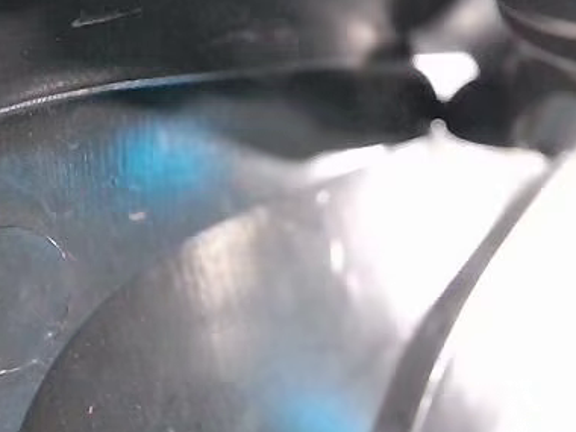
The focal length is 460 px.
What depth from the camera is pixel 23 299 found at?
0.262 ft

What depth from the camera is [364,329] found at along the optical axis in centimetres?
10.4

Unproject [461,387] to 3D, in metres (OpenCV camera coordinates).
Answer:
(0.037, 0.036, 0.104)

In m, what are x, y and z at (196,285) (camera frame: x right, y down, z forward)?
(-0.019, 0.014, 0.094)

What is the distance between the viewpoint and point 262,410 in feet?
0.30

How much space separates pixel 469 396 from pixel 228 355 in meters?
0.05

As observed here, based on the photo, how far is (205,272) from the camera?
0.10 meters

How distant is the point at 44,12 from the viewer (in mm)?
68

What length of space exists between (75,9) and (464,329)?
0.10m

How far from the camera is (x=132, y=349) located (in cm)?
8.8

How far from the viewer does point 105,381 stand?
86 mm

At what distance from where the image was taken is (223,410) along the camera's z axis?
90 mm

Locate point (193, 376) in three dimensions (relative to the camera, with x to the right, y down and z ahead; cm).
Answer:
(-1.8, 3.1, 9.0)

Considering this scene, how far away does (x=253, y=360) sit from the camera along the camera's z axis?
0.09 m
